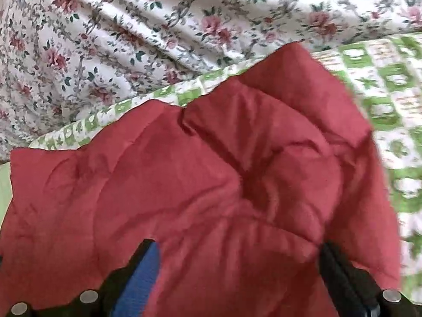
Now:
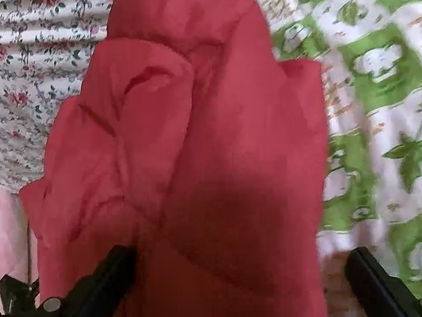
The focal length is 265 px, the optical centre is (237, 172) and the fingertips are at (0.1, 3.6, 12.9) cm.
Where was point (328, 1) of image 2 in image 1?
[384, 133]
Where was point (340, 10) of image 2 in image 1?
[391, 143]
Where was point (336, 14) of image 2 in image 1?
[388, 145]
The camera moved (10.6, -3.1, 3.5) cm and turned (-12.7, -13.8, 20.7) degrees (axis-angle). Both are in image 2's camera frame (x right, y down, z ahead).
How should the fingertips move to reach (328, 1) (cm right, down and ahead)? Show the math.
Match in image 1: (384, 133)
Lens distortion: too large to triangulate
Estimated depth: about 14.1 cm
Right of the camera: about 6.1 cm
Down from the camera: about -11.2 cm
From the fingertips = (right, down, depth) - fingertips = (6.1, -11.2, 14.1) - (0.1, 3.6, 12.9) = (6.0, -14.8, 1.2) cm
Would closing now pinch that exact spot? no
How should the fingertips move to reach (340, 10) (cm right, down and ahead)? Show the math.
Match in image 1: (391, 143)
Lens distortion: too large to triangulate
Estimated depth: about 13.4 cm
Right of the camera: about 6.4 cm
Down from the camera: about -10.0 cm
From the fingertips = (right, down, depth) - fingertips = (6.4, -10.0, 13.4) - (0.1, 3.6, 12.9) = (6.3, -13.6, 0.5) cm
Would closing now pinch that exact spot? no
